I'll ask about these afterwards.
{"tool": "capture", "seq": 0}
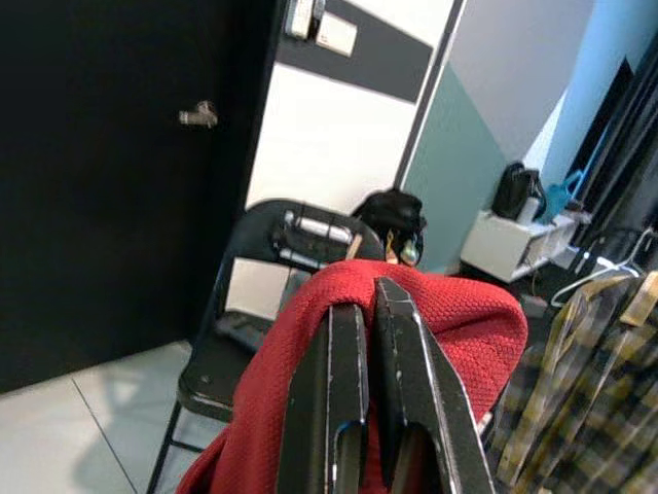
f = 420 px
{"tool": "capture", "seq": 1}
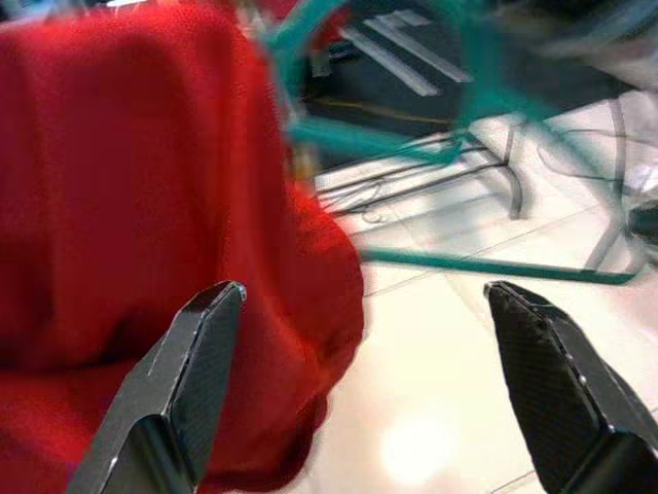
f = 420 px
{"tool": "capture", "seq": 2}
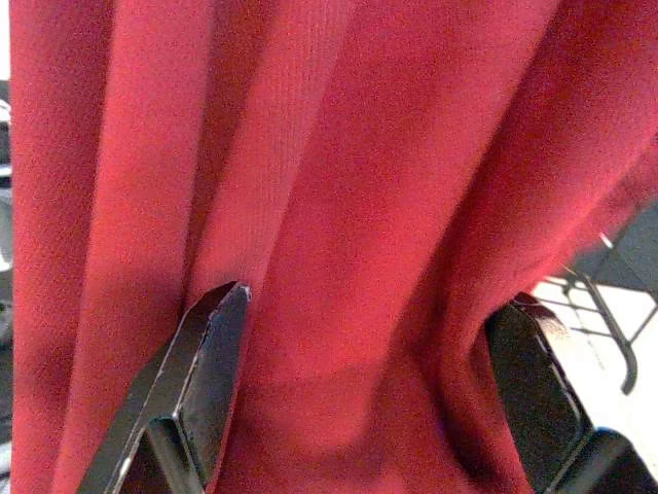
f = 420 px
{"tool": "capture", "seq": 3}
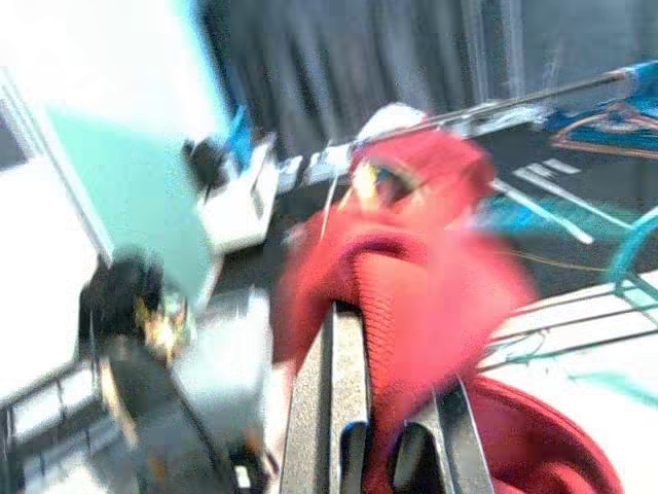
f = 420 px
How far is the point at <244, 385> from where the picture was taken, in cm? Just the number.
113.3
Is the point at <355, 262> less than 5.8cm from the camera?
nope
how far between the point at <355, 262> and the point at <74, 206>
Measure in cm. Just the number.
161.1
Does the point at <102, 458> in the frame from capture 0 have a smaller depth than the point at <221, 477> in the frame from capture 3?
nope
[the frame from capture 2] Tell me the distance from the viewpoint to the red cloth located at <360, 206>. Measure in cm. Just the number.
10.0
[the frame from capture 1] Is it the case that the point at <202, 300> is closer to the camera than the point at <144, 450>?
nope
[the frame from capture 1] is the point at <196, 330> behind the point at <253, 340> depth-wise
nope
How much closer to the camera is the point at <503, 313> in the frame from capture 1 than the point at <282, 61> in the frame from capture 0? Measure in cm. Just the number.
102.6
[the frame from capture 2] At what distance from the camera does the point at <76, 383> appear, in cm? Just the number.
9.5
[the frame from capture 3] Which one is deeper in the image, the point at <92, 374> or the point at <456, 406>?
point at <92, 374>
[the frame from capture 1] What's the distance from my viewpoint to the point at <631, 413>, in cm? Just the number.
6.5
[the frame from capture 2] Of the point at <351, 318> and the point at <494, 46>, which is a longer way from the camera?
point at <351, 318>
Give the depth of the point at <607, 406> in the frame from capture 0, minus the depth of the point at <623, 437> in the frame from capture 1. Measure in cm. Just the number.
106.3
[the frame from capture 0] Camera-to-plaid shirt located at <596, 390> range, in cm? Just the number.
102.2
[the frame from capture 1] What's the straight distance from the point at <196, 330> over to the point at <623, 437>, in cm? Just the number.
7.4
